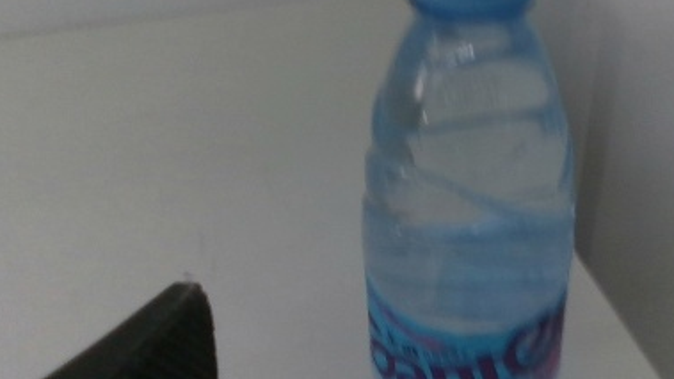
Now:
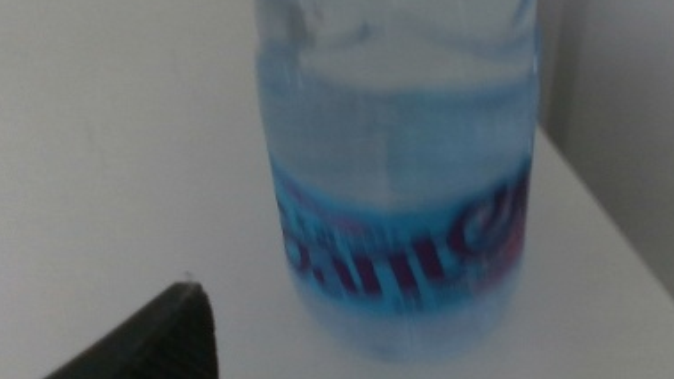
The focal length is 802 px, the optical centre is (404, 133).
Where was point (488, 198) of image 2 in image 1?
[535, 324]
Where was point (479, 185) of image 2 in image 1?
[529, 317]
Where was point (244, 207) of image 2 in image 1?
[326, 311]
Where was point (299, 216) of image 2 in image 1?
[390, 333]
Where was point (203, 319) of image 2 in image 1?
on the gripper
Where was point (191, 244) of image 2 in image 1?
[284, 343]
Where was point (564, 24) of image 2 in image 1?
[591, 128]
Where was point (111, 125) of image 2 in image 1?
[211, 234]
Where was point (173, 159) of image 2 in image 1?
[265, 266]
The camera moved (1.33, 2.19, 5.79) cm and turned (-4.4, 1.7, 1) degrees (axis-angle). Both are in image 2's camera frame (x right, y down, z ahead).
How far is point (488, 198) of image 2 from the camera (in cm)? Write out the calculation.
In image 1: (535, 324)
Lens distortion: small
With the camera's turn undone = (535, 324) rotated by (4.4, -1.7, -1) degrees = (512, 257)
Parallax in y = 257 - 198 = 59 px
Pixels from centre = 257 - 133 = 124 px
Depth = (focal length · move down - pixels from centre · move ahead) / parallax = (802 · 2.19 - 124 · 5.79) / 59 = (1756.38 - 717.96) / 59 = 1038.42 / 59 = 17.6 cm
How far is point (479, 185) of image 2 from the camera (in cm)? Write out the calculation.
In image 1: (529, 317)
Lens distortion: small
With the camera's turn undone = (529, 317) rotated by (4.4, -1.7, -1) degrees = (506, 251)
Parallax in y = 251 - 185 = 66 px
Pixels from centre = 251 - 133 = 118 px
Depth = (focal length · move down - pixels from centre · move ahead) / parallax = (802 · 2.19 - 118 · 5.79) / 66 = (1756.38 - 683.22) / 66 = 1073.16 / 66 = 16.3 cm
